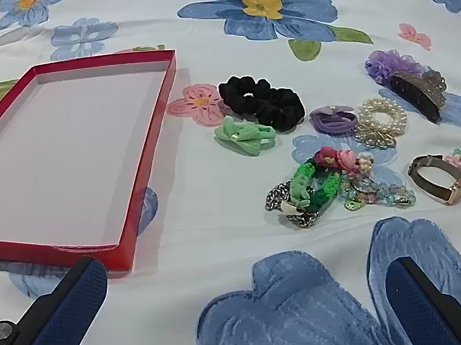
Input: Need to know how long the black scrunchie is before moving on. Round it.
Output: about 9 cm
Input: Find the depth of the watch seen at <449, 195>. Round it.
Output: about 26 cm
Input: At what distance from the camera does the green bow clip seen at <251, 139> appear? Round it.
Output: about 30 cm
